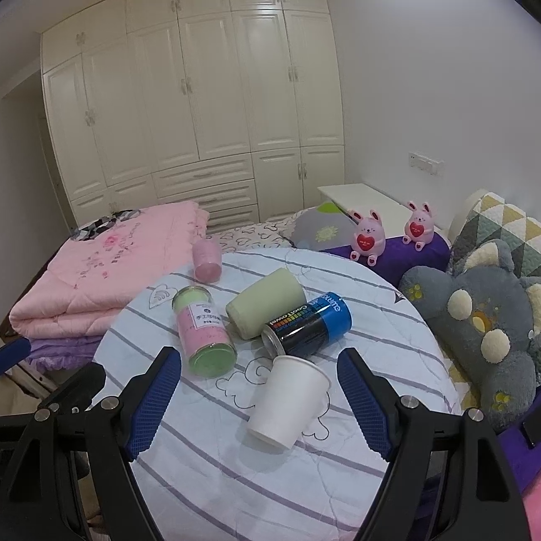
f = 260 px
Along the camera's depth axis, the blue-black can at (308, 329) relative to the pink cup at (207, 260) is closer.
the depth move for the pale green cup at (266, 304) to reach the white paper cup at (288, 402), relative to the camera, is closer
Pushing the pink-and-green jar at (204, 333) to the pink cup at (207, 260) moves it, in depth from the camera, farther
direction to move the pink-and-green jar at (204, 333) to reach the white paper cup at (288, 402), left or right: right
direction to move the blue-black can at (308, 329) to reach the pink-and-green jar at (204, 333), left or right: left
The pink cup at (207, 260) is placed, relative to the blue-black can at (308, 329), to the left in this shot.
